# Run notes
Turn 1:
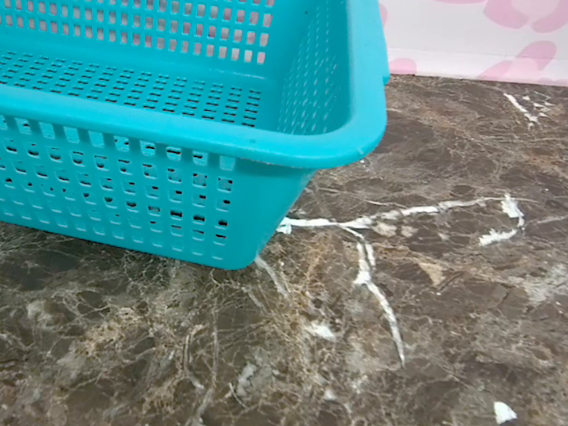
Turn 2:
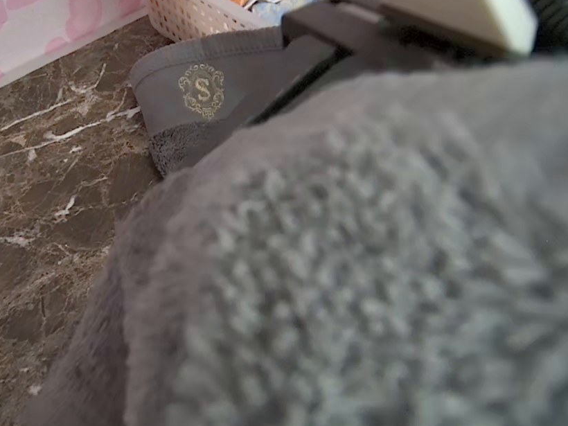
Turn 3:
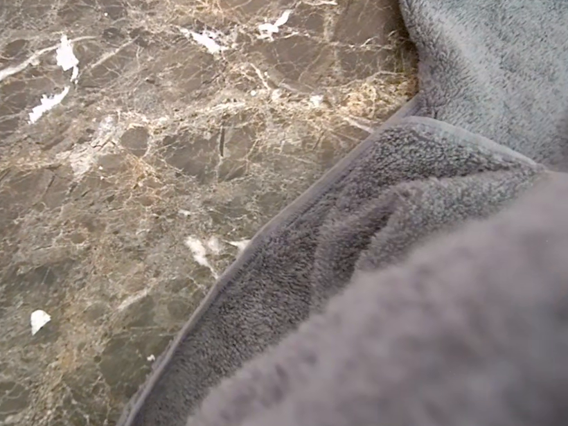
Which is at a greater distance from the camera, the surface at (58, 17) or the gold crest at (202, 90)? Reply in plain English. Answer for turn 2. Farther: the surface at (58, 17)
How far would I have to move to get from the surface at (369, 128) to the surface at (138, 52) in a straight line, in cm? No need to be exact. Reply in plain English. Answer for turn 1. The distance is about 27 centimeters.
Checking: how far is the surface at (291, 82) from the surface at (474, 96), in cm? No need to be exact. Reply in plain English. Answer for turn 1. Straight line: 17 centimeters.
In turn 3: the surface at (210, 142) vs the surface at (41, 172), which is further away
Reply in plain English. The surface at (210, 142), it's more distant.
